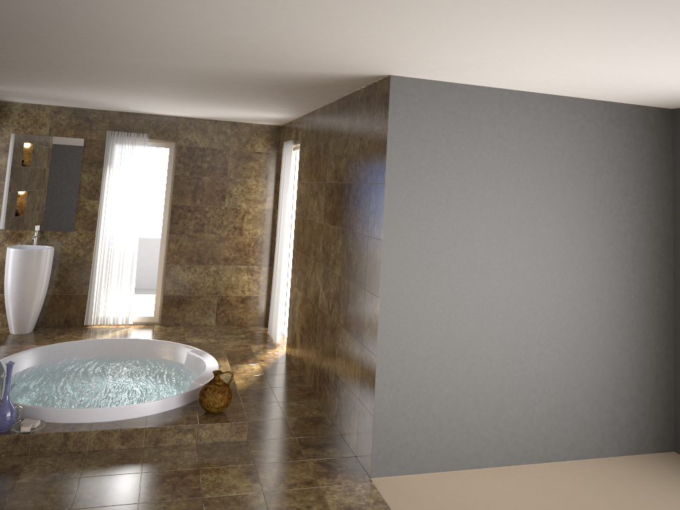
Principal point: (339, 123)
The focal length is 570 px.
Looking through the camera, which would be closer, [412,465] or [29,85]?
[412,465]

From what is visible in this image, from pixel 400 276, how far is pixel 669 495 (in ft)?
6.86

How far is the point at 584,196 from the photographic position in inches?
162

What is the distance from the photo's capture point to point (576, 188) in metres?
4.11

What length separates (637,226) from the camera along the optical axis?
423cm

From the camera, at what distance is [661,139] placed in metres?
4.37

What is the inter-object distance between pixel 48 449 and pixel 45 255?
119 inches

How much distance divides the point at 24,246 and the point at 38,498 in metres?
3.89

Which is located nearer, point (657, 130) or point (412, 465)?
point (412, 465)

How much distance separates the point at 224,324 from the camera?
700 centimetres

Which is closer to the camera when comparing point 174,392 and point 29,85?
point 174,392

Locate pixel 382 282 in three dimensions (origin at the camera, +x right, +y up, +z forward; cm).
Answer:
(27, -101, 363)

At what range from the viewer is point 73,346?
5212mm

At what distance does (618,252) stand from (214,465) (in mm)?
3095

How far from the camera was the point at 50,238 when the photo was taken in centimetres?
654

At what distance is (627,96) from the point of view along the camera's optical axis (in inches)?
159

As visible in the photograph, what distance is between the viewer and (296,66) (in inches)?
146

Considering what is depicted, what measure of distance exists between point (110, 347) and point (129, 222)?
5.72 feet

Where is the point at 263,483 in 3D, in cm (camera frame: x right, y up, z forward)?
(-45, -211, 336)

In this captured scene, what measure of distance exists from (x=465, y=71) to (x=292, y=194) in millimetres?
4051

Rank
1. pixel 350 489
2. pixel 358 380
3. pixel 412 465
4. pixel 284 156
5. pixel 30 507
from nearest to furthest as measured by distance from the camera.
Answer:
1. pixel 30 507
2. pixel 350 489
3. pixel 412 465
4. pixel 358 380
5. pixel 284 156

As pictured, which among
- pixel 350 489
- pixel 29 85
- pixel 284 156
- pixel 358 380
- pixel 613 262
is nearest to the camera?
pixel 350 489

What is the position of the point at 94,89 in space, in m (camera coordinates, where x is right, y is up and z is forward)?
(-2.25, 0.30, 5.25)
